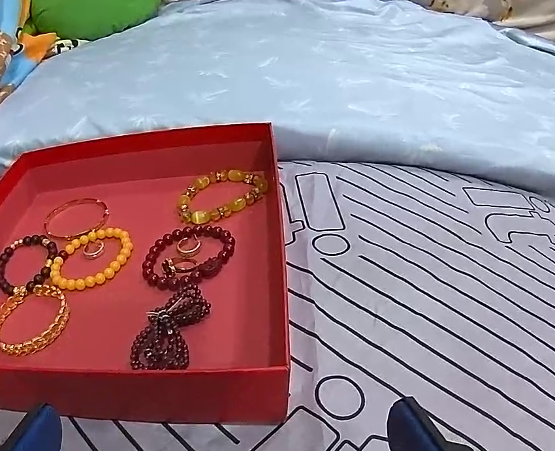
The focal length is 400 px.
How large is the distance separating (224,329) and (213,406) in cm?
6.3

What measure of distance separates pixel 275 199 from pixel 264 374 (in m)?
0.134

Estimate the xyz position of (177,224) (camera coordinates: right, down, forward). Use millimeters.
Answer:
(-77, -1, 307)

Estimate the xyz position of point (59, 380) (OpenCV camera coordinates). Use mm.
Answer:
(-96, 67, 151)

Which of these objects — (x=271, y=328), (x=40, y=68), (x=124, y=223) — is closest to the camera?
(x=271, y=328)

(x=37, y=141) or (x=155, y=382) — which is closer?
(x=155, y=382)

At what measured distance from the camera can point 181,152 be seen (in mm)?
346

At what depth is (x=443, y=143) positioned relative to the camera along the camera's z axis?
1.182ft

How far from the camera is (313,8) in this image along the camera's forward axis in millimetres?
865

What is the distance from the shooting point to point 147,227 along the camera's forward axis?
305mm

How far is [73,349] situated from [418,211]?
0.272 m

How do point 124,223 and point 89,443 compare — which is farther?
point 124,223

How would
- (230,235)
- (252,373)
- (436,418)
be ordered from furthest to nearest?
(230,235) > (436,418) > (252,373)

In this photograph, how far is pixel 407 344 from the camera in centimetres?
21.5

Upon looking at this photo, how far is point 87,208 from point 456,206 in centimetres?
31.9

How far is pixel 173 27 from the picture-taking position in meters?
0.795

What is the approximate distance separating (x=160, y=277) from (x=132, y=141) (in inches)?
5.79

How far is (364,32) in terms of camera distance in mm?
715

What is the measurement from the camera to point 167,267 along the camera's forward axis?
256 millimetres

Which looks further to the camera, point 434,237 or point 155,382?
point 434,237

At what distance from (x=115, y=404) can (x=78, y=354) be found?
0.205ft

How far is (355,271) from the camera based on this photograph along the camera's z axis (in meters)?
0.262

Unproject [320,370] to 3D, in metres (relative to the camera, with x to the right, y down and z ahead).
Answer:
(0.024, 0.076, 0.204)
